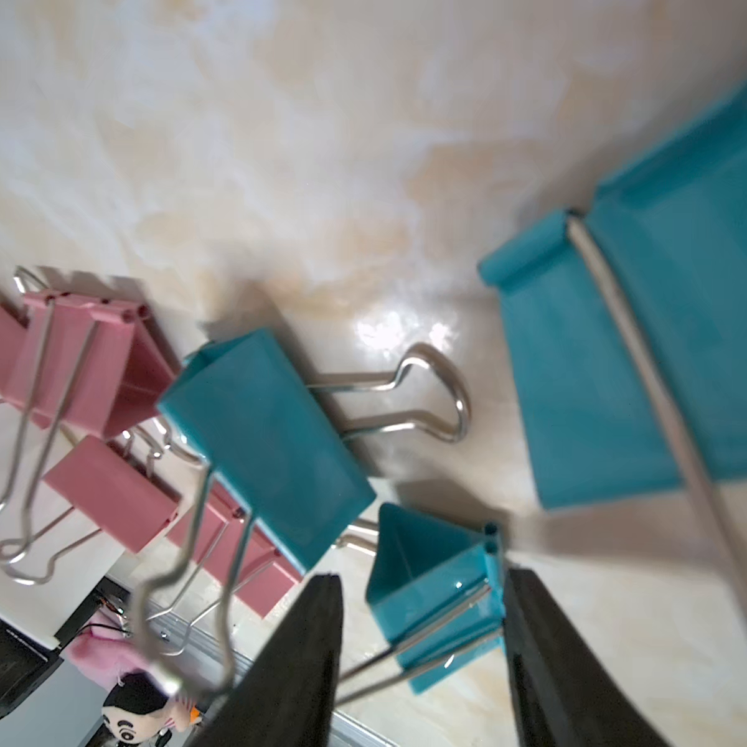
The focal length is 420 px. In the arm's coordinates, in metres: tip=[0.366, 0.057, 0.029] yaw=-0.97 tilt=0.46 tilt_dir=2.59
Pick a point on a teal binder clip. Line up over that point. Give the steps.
Teal binder clip: pixel (436, 597)
Where the gripper would land: (422, 600)
Error right in the image ≈ 0.002 m
Error up in the image ≈ 0.000 m
Image right, in the arm's axes = (cos(yaw), sin(yaw)) = (cos(-0.97), sin(-0.97)) = (0.565, -0.825)
Image up, in the arm's axes = (-sin(yaw), cos(yaw)) = (0.825, 0.565)
Move = error right × image right + error up × image up = 0.002 × (0.565, -0.825) + 0.000 × (0.825, 0.565) = (0.001, -0.002) m
Goal = tip + move = (0.366, 0.057) + (0.001, -0.002) = (0.367, 0.055) m
Length of the move = √(0.001² + (-0.002)²) = 0.002 m
Lined up before moving (within 0.02 m)? 0.002 < 0.02, so yes
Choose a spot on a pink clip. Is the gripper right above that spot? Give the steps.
Pink clip: pixel (96, 480)
Where the gripper would land: (422, 600)
Error right in the image ≈ -0.160 m
Error up in the image ≈ -0.051 m, ignoring height (the point only appears above the landing spot because of the viewpoint)
Image right, in the arm's axes = (cos(yaw), sin(yaw)) = (cos(-0.97), sin(-0.97)) = (0.565, -0.825)
Image up, in the arm's axes = (-sin(yaw), cos(yaw)) = (0.825, 0.565)
Move = error right × image right + error up × image up = -0.160 × (0.565, -0.825) + (-0.051) × (0.825, 0.565) = (-0.132, 0.103) m
Goal = tip + move = (0.366, 0.057) + (-0.132, 0.103) = (0.234, 0.160) m
Length of the move = √((-0.132)² + 0.103²) = 0.167 m
Lined up (within 0.02 m)? 0.167 ≥ 0.02, so no
